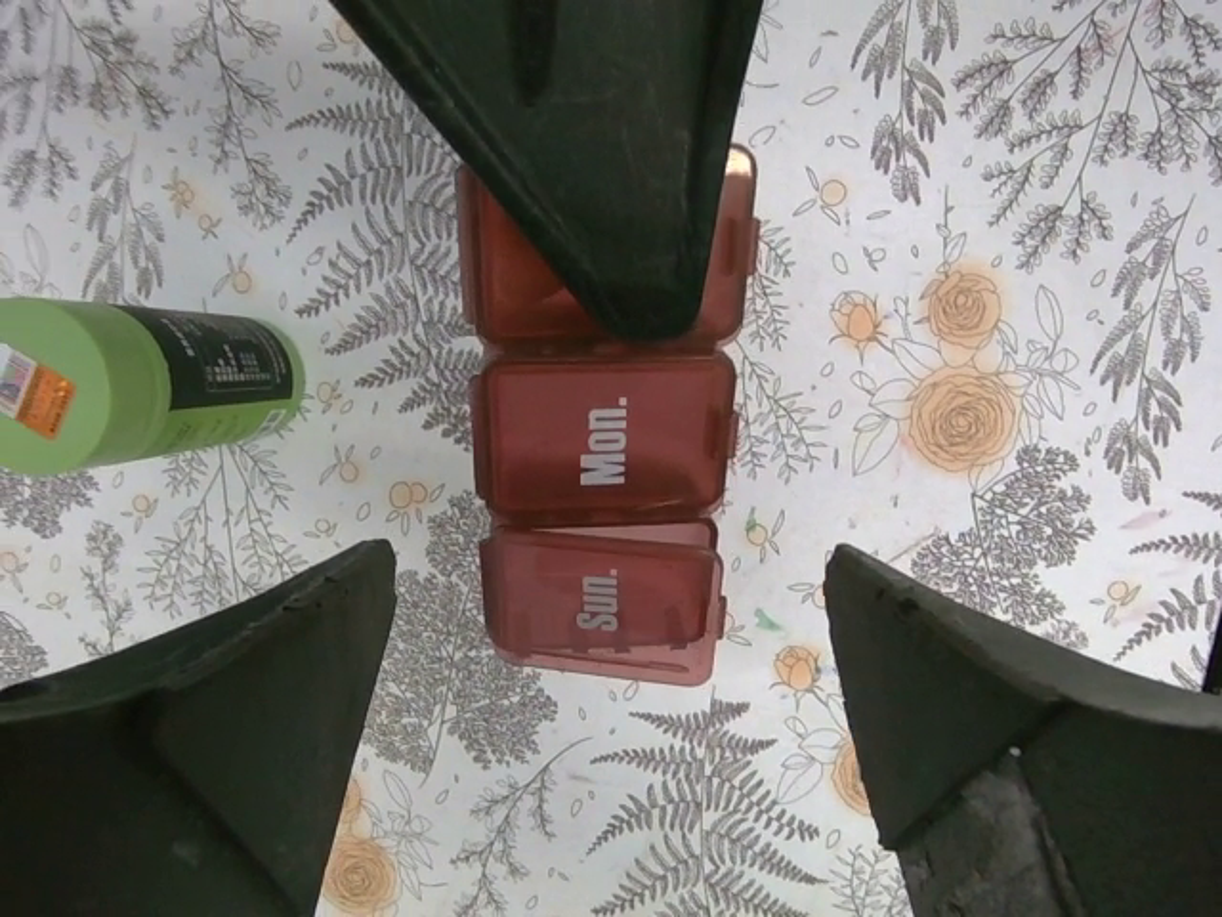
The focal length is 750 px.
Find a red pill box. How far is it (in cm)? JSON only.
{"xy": [583, 440], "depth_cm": 11.1}
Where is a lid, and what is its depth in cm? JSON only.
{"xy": [625, 606], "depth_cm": 12.0}
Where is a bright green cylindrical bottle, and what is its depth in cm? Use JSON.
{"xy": [104, 383], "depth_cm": 20.1}
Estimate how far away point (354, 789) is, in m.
0.33
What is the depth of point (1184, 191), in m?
0.26
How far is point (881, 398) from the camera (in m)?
0.28
